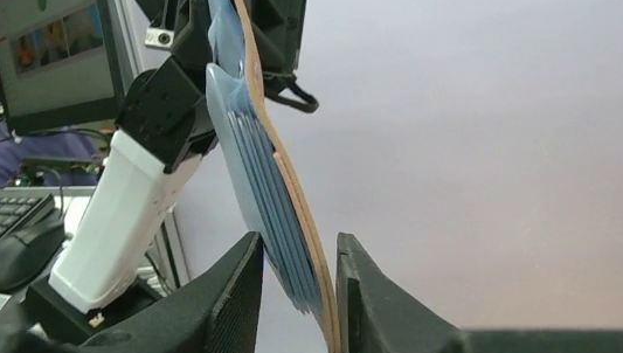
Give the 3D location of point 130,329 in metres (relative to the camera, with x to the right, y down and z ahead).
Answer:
(-0.029, 0.024, 0.080)

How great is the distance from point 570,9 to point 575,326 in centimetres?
43.0

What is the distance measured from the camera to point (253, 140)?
13.1cm

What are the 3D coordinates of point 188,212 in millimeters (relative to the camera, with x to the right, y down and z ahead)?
(-181, 53, 745)

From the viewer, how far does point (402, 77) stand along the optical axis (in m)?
0.655

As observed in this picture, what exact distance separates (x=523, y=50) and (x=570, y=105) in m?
0.094

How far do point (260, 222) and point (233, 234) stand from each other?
0.617 meters

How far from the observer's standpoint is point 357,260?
0.385 ft

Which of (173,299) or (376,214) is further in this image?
(376,214)

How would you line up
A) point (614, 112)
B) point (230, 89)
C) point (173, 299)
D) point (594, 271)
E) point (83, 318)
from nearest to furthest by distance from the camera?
point (173, 299)
point (230, 89)
point (83, 318)
point (614, 112)
point (594, 271)

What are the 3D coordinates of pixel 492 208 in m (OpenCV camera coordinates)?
(0.247, 0.044, 0.679)

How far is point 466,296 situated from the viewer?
71.6 centimetres

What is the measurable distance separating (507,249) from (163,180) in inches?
19.81

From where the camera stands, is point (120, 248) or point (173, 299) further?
point (120, 248)

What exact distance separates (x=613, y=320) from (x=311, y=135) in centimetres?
49.4

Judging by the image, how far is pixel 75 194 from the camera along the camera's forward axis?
0.627 meters

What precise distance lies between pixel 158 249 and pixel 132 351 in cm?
70.7

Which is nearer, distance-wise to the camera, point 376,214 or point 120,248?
point 120,248

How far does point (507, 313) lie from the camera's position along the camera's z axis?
71.2 cm

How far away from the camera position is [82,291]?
1.423ft

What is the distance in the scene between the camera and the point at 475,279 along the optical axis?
0.708 meters

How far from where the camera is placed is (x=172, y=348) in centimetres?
6.6

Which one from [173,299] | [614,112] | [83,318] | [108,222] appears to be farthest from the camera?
[614,112]
